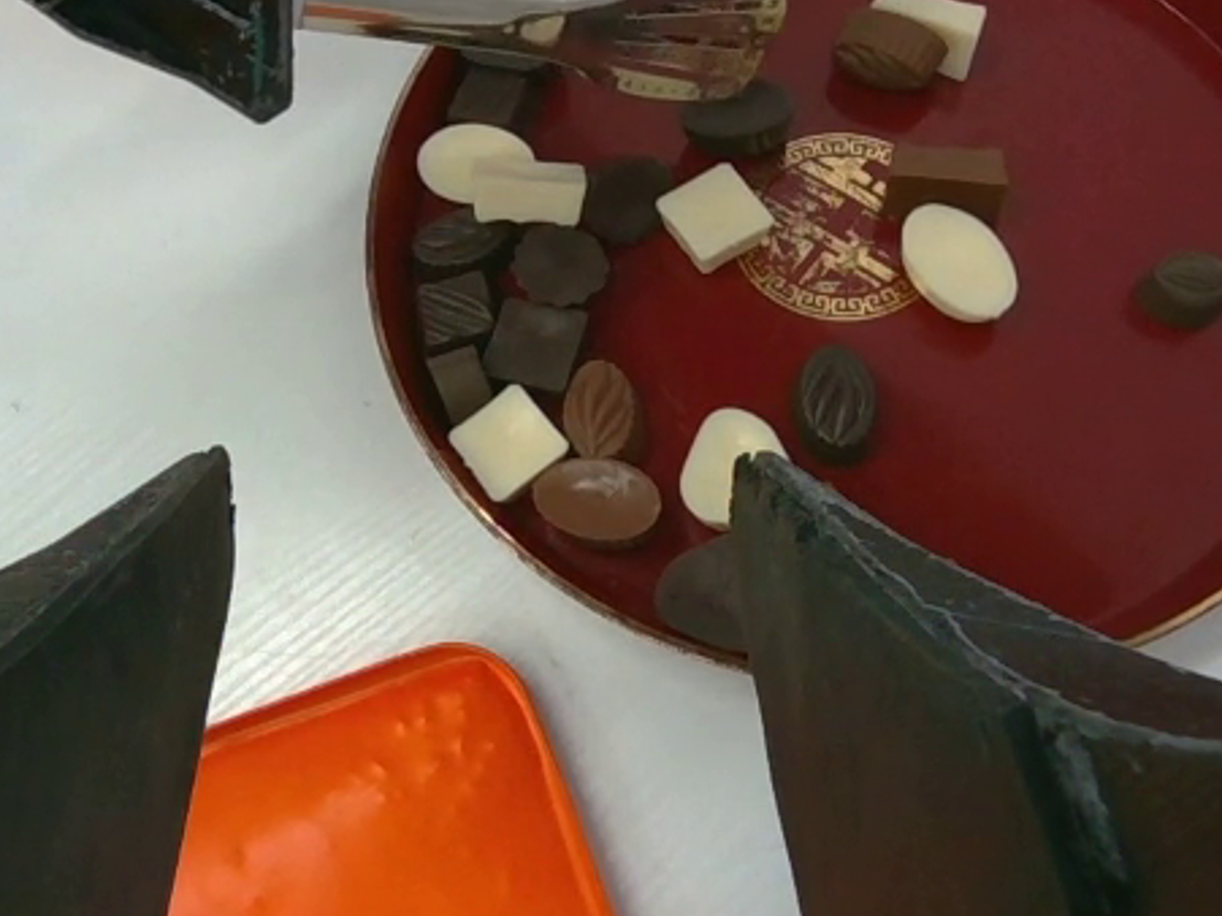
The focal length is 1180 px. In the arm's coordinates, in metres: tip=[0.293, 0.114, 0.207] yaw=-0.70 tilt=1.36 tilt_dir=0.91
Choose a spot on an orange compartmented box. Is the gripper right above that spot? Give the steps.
Orange compartmented box: at (388, 855)
Going straight down, the gripper lands at: (597, 727)
Gap right in the image ≈ -0.057 m
Gap up in the image ≈ -0.033 m
Image right, in the arm's axes = (cos(yaw), sin(yaw)) = (cos(-0.70), sin(-0.70)) = (0.765, -0.644)
Image up, in the arm's axes = (-sin(yaw), cos(yaw)) = (0.644, 0.765)
Move = gap right × image right + gap up × image up = -0.057 × (0.765, -0.644) + (-0.033) × (0.644, 0.765) = (-0.065, 0.011) m
Goal = tip + move = (0.293, 0.114) + (-0.065, 0.011) = (0.228, 0.125) m
Distance to move = √((-0.065)² + 0.011²) = 0.066 m
Lined up (within 0.02 m)? 0.066 ≥ 0.02, so no
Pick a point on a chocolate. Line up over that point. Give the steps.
Chocolate: at (594, 494)
Going straight down, the gripper lands at: (597, 727)
Gap right in the image ≈ 0.003 m
Gap up in the image ≈ 0.060 m
Image right, in the arm's axes = (cos(yaw), sin(yaw)) = (cos(-0.70), sin(-0.70)) = (0.765, -0.644)
Image up, in the arm's axes = (-sin(yaw), cos(yaw)) = (0.644, 0.765)
Move = gap right × image right + gap up × image up = 0.003 × (0.765, -0.644) + 0.060 × (0.644, 0.765) = (0.041, 0.044) m
Goal = tip + move = (0.293, 0.114) + (0.041, 0.044) = (0.334, 0.158) m
Distance to move = √(0.041² + 0.044²) = 0.060 m
Lined up already (within 0.02 m)? 0.060 ≥ 0.02, so no
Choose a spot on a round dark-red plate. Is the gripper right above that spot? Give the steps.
Round dark-red plate: at (1114, 453)
Going straight down, the gripper lands at: (597, 727)
Gap right in the image ≈ 0.149 m
Gap up in the image ≈ 0.070 m
Image right, in the arm's axes = (cos(yaw), sin(yaw)) = (cos(-0.70), sin(-0.70)) = (0.765, -0.644)
Image up, in the arm's axes = (-sin(yaw), cos(yaw)) = (0.644, 0.765)
Move = gap right × image right + gap up × image up = 0.149 × (0.765, -0.644) + 0.070 × (0.644, 0.765) = (0.159, -0.042) m
Goal = tip + move = (0.293, 0.114) + (0.159, -0.042) = (0.452, 0.072) m
Distance to move = √(0.159² + (-0.042)²) = 0.164 m
Lined up (within 0.02 m)? 0.164 ≥ 0.02, so no
